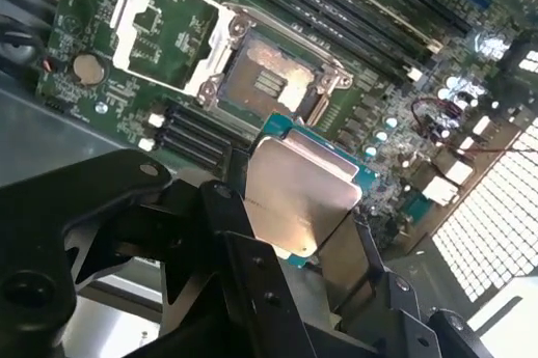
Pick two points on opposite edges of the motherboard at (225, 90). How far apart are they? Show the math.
Actual size ≈ 32.5 cm
Endpoints: (37, 90), (486, 90)
Apparent size = 486 - 37 = 449 px
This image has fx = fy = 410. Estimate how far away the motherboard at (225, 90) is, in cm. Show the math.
Distance from the camera = focal length * actual size / apparent size = 410 * 32.5 / 449 = 29.7 cm
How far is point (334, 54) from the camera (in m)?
0.284
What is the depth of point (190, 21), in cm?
27.1
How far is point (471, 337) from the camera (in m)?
0.108
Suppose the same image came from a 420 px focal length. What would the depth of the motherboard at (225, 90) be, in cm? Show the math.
Distance from the camera = focal length * actual size / apparent size = 420 * 32.5 / 449 = 30.4 cm
